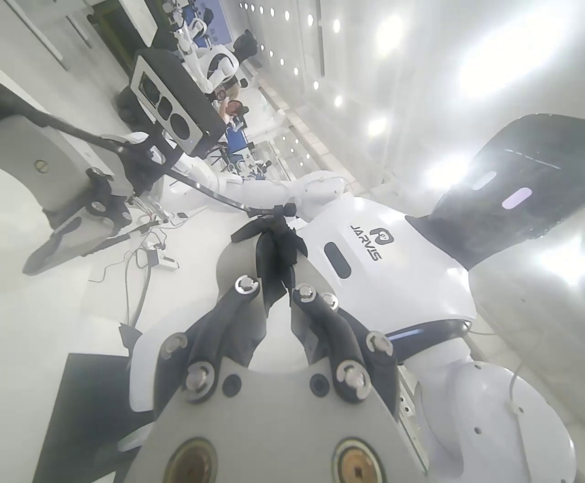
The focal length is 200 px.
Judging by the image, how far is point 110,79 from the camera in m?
2.106

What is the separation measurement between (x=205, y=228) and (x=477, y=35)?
4336 mm

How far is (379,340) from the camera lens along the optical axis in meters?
0.073

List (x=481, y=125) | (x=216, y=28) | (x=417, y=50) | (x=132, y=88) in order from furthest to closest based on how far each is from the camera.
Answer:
(x=216, y=28) > (x=417, y=50) > (x=481, y=125) > (x=132, y=88)

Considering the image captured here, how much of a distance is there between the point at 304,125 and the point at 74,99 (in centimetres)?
554.4

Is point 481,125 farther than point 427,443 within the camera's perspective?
Yes

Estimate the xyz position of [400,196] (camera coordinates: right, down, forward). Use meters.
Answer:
(2.724, -0.985, 4.668)

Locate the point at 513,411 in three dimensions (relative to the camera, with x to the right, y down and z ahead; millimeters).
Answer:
(242, 179, 212)

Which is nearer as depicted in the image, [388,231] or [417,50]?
[388,231]

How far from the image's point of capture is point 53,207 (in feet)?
0.440

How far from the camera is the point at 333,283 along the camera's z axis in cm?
32.3

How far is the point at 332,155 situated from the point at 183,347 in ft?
21.170

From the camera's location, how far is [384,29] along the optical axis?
3427 millimetres

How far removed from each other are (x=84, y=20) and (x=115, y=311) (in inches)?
115.14

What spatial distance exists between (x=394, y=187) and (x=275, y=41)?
5.214 metres

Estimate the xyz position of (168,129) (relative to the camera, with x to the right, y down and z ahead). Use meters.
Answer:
(-0.091, -0.090, 0.165)

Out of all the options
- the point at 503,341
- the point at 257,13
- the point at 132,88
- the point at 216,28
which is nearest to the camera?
the point at 132,88

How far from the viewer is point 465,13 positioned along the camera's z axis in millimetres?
2591

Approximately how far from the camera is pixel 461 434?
0.725ft

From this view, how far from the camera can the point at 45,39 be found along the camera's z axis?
1.426 meters

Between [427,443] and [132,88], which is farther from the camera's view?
[427,443]

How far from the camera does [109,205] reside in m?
0.153

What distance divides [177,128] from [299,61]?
22.918 ft
